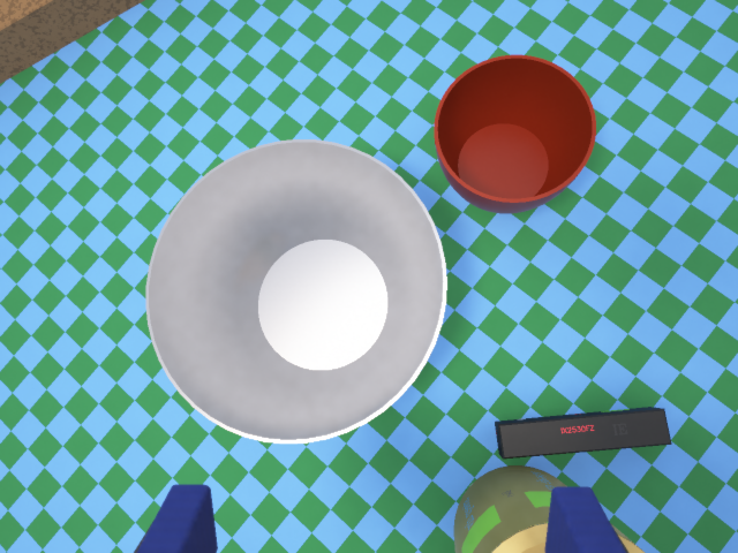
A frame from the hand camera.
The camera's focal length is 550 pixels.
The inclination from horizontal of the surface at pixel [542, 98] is 77°.
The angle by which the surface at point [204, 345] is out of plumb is 26°.
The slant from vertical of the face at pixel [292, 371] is 48°.
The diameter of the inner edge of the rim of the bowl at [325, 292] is 13.5 cm.
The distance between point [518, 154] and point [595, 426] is 14.9 cm.
